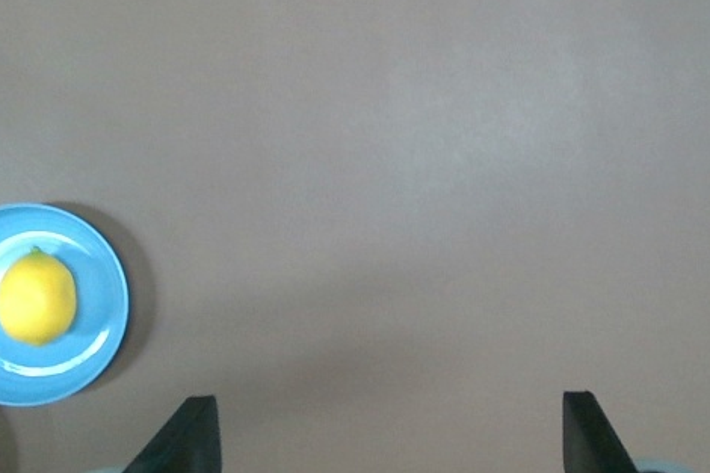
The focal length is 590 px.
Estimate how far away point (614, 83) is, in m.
0.619
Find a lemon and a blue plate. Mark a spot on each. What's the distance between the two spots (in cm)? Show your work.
Lemon: pixel (35, 296), depth ≈ 53.9 cm
Blue plate: pixel (97, 345), depth ≈ 58.5 cm
Gap in the image plane ≈ 6.5 cm
Depth gap = 58.5 − 53.9 = 4.6 cm
Straight-line distance = √(gap in the image plane² + depth gap²) = √(6.5² + 4.6²) = 8.0 cm
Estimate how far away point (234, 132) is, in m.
0.601
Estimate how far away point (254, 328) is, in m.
0.601
